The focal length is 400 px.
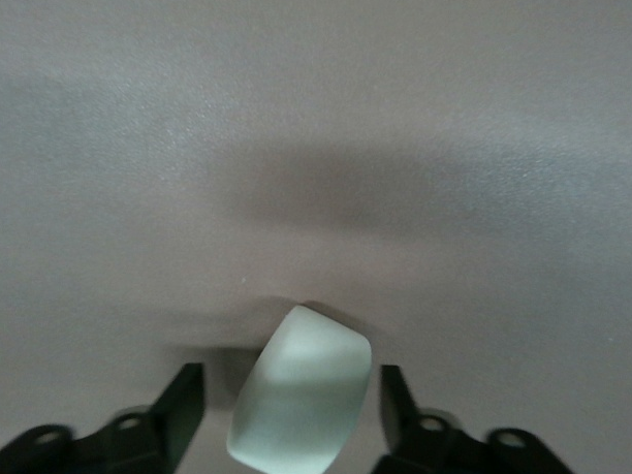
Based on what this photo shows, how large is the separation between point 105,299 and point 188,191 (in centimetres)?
5.4

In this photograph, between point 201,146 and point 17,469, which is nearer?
point 17,469

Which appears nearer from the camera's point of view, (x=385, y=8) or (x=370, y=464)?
(x=385, y=8)

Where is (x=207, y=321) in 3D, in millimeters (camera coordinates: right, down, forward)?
(-42, 33, 155)

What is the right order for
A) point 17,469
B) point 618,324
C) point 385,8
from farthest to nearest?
point 618,324 → point 385,8 → point 17,469

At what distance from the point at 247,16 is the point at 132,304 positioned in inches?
4.41

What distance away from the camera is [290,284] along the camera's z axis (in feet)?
0.503

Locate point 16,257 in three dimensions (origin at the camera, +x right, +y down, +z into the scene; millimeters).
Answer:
(-112, 8, 148)

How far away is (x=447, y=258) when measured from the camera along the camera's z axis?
0.503 feet

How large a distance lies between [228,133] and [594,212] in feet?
0.460

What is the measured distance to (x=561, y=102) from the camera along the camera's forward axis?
0.471 feet

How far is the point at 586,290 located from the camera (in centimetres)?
15.8

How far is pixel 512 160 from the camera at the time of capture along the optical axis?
14.7 cm

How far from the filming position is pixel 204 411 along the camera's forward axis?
15.9 cm

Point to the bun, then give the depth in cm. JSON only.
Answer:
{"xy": [301, 407], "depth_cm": 13.7}

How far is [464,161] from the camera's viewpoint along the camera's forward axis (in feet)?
0.481

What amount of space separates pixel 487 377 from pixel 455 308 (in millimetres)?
35

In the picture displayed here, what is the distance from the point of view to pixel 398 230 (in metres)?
0.151
